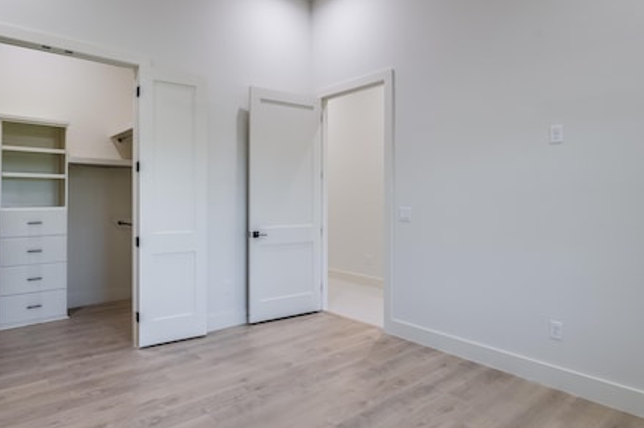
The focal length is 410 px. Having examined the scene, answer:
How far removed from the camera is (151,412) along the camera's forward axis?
238 cm

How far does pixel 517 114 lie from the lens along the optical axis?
10.3ft

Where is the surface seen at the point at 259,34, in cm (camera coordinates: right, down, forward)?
(-70, -195, 435)

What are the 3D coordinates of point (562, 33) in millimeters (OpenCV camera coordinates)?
(1637, -1248, 2920)

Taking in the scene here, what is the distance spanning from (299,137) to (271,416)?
2.94m

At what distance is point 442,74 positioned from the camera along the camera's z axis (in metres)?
3.58

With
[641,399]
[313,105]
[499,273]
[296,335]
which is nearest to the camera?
[641,399]

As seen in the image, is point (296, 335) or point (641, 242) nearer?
point (641, 242)

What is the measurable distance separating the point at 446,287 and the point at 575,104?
1.67 meters

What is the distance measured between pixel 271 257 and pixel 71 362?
79.2 inches

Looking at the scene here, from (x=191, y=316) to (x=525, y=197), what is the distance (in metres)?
2.97

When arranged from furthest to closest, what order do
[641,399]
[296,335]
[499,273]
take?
[296,335]
[499,273]
[641,399]

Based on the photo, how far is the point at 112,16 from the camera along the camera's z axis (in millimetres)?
3352

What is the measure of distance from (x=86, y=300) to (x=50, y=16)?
3.30m

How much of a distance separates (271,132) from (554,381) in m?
3.24

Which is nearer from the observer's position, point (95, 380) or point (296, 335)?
point (95, 380)

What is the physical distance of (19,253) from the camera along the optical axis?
12.9 ft

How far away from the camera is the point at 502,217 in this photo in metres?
3.22

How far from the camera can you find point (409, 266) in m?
3.84

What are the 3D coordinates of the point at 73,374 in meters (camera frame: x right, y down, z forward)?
(-1.84, 1.18, 2.86)

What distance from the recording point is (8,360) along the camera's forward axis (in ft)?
10.0

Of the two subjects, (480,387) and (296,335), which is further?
(296,335)

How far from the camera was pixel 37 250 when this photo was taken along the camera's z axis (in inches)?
159
